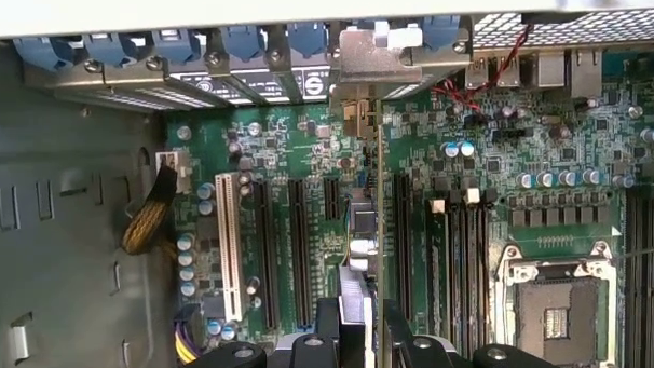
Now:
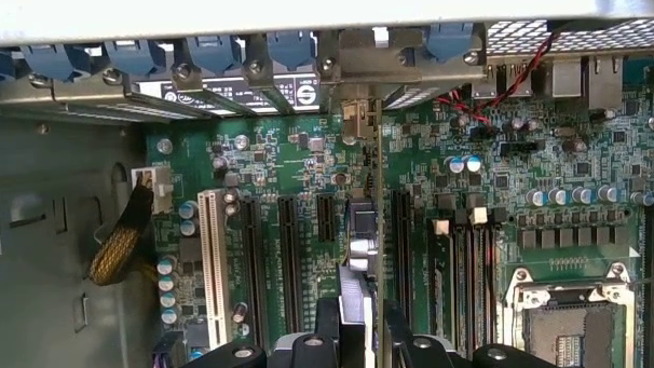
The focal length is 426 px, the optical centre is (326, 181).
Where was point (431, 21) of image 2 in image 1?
[424, 14]
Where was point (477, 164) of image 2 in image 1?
[471, 149]
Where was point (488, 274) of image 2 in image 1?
[481, 251]
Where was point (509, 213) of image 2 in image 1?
[501, 194]
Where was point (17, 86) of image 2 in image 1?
[74, 71]
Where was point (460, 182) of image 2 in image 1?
[455, 167]
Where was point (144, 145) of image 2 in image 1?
[164, 132]
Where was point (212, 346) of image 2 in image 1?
[227, 316]
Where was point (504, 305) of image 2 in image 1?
[496, 280]
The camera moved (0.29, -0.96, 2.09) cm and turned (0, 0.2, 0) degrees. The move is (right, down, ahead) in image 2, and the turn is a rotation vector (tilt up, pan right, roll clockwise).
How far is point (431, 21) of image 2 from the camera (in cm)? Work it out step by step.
In image 1: (424, 14)
Lens distortion: small
Corrected for the turn = (424, 14) rotated by (0, -0.2, 0) degrees = (422, 14)
Parallax in x = 422 − 431 = -9 px, too small to triangulate
Depth by eye ≈ 7.9 cm
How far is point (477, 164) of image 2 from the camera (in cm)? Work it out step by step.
In image 1: (471, 149)
Lens distortion: small
Corrected for the turn = (471, 149) rotated by (0, -0.2, 0) degrees = (469, 149)
Parallax in y = 149 − 164 = -15 px
Pixels from centre = 149 − 181 = -32 px
Depth = (focal length × move down − pixels from centre × move ahead) ÷ parallax = (426 × (-0.96) − (-32) × 2.09) ÷ (-15) = (-408.96 − (-66.88)) ÷ (-15) = -342.08 ÷ (-15) = 22.8 cm
